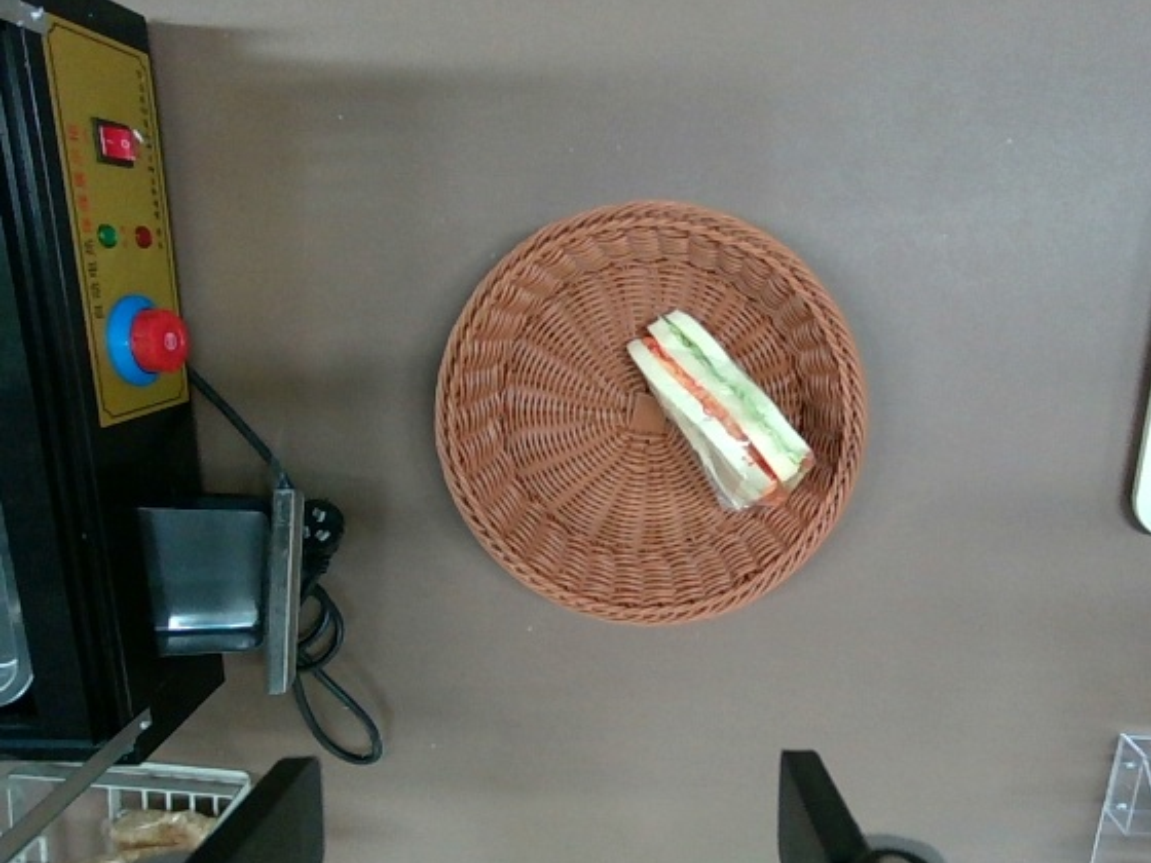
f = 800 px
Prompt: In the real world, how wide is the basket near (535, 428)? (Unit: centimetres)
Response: 29.0 centimetres

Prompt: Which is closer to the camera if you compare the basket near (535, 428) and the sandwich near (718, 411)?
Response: the sandwich

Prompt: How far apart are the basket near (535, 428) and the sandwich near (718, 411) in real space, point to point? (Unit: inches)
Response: 6.1 inches

